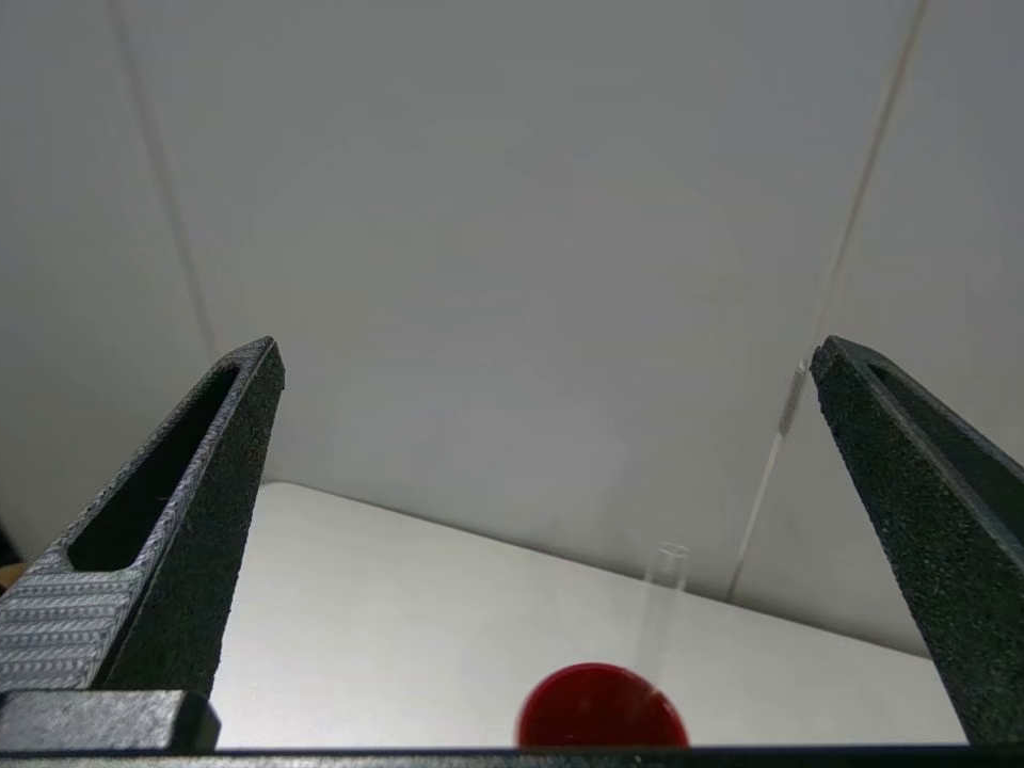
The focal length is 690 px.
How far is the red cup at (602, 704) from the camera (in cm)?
34.5
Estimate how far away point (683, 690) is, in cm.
44.2
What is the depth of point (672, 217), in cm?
36.6
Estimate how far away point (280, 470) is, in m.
0.60
